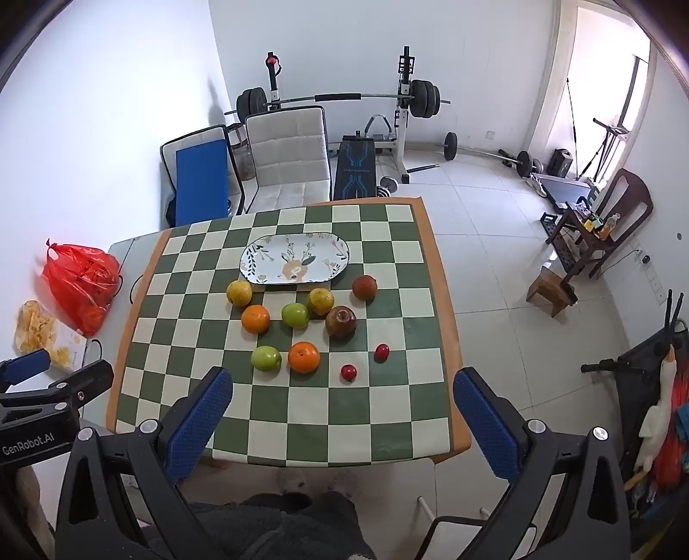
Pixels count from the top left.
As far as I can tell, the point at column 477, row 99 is 177 cm from the camera.
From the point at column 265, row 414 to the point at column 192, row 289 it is 40 cm.
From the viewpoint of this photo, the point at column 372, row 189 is 173 cm away.
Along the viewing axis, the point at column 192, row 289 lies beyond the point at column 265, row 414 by 16 cm.
